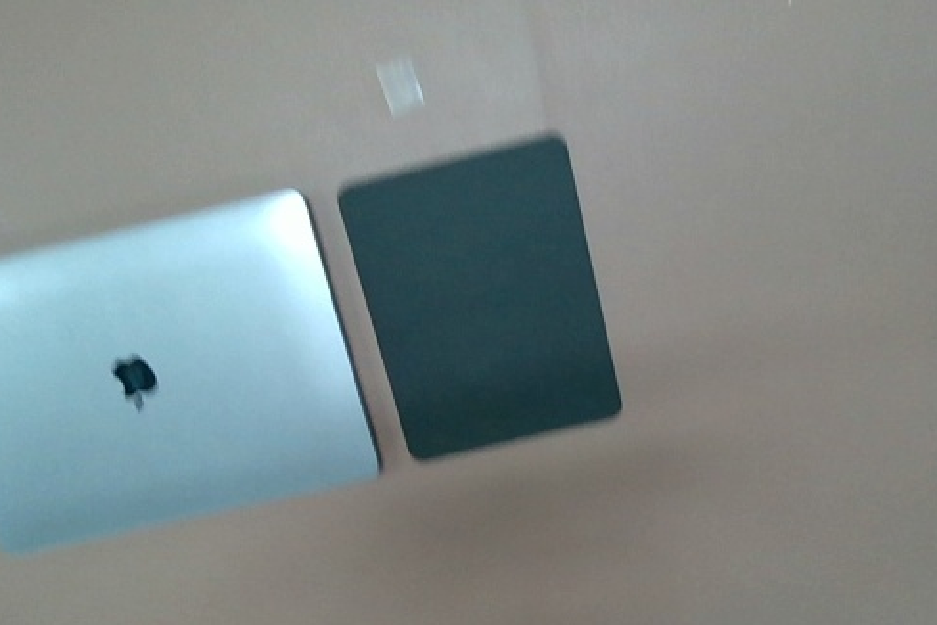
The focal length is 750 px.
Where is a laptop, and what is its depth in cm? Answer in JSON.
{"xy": [146, 374], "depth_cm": 53.6}
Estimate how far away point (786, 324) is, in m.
0.544
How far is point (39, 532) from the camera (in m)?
0.568
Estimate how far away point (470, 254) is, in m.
0.525
